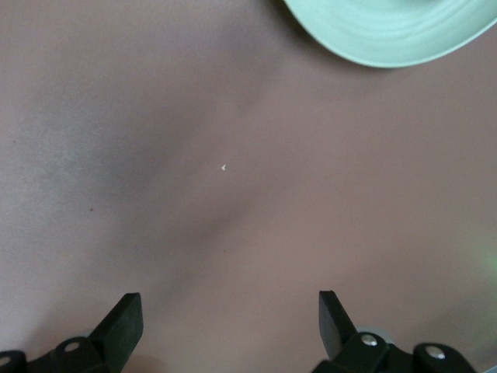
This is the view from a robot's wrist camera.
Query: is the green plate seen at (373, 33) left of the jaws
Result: No
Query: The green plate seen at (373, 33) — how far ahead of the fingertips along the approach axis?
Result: ~82 mm
